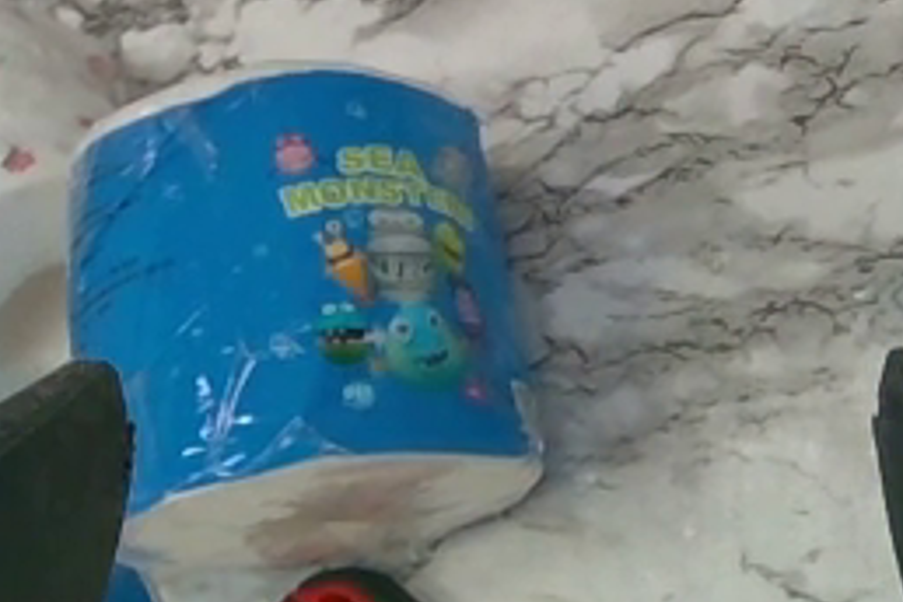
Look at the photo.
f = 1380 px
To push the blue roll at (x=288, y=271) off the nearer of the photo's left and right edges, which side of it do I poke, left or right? Right
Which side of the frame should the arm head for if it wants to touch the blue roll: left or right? Left
